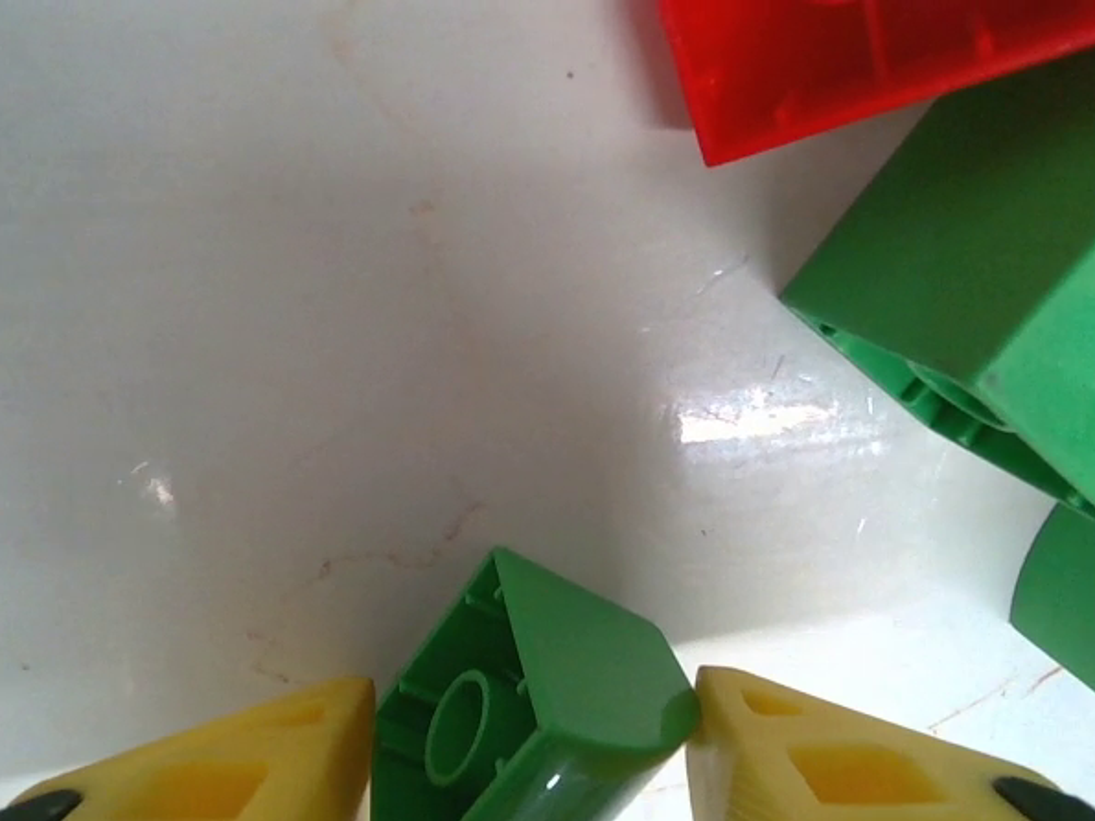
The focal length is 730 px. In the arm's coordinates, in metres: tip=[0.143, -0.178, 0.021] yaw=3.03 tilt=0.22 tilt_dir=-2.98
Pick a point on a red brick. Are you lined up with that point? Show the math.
Red brick: at (851, 65)
Where the gripper would land: (532, 710)
Error right in the image: about 0.028 m
Error up in the image: about 0.074 m
Image right, in the arm's axes = (cos(yaw), sin(yaw)) = (cos(3.03), sin(3.03)) = (-0.994, 0.111)
Image up, in the arm's axes = (-sin(yaw), cos(yaw)) = (-0.111, -0.994)
Move = error right * image right + error up * image up = 0.028 * (-0.994, 0.111) + 0.074 * (-0.111, -0.994) = (-0.036, -0.070) m
New position = tip + move = (0.143, -0.178) + (-0.036, -0.070) = (0.107, -0.248) m
Length of the move = sqrt((-0.036)^2 + (-0.070)^2) = 0.079 m
Lined up (within 0.02 m)? 0.079 >= 0.02, so no
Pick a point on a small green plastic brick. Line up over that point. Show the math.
Small green plastic brick: at (538, 709)
Where the gripper would land: (532, 710)
Error right in the image: about -0.003 m
Error up in the image: about 0.016 m
Image right, in the arm's axes = (cos(yaw), sin(yaw)) = (cos(3.03), sin(3.03)) = (-0.994, 0.111)
Image up, in the arm's axes = (-sin(yaw), cos(yaw)) = (-0.111, -0.994)
Move = error right * image right + error up * image up = -0.003 * (-0.994, 0.111) + 0.016 * (-0.111, -0.994) = (0.001, -0.016) m
New position = tip + move = (0.143, -0.178) + (0.001, -0.016) = (0.144, -0.194) m
Length of the move = sqrt(0.001^2 + (-0.016)^2) = 0.016 m
Lined up before moving (within 0.02 m)? 0.016 < 0.02, so yes
